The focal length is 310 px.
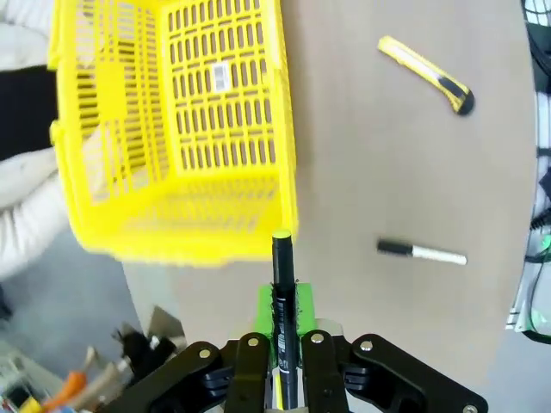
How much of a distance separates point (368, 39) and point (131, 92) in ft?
1.05

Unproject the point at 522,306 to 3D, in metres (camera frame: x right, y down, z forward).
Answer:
(0.550, 0.216, 0.507)

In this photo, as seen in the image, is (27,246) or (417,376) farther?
(27,246)

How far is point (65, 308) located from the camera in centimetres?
218.6

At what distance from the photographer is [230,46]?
1.272 ft

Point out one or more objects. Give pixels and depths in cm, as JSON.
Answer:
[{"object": "basket", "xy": [173, 129], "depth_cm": 44.4}, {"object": "pen", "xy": [281, 259], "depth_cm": 13.1}]

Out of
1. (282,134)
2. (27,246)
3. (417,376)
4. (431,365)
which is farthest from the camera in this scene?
(431,365)

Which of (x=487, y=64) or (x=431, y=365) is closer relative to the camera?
(x=487, y=64)

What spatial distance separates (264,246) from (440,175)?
26.7 centimetres

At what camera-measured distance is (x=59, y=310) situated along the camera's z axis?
223.7 centimetres

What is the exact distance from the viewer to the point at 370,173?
1.293ft

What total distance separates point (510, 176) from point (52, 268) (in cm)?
282.6

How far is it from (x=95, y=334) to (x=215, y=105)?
8.252 ft

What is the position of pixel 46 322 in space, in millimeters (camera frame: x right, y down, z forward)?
(-2320, 1151, 2420)

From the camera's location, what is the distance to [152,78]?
1.327ft

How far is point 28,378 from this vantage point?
275.1cm

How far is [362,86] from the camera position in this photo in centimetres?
36.4

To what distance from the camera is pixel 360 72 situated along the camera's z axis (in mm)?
360
